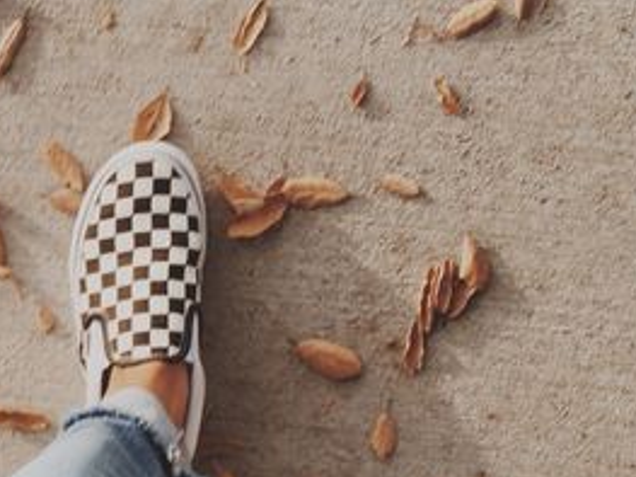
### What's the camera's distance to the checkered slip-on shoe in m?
Looks like 1.30 m.

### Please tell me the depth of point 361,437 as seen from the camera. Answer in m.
It's about 1.32 m away.

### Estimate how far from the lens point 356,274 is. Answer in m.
Roughly 1.31 m.

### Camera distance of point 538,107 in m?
Somewhere near 1.29 m.

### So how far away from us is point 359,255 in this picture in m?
Around 1.31 m.

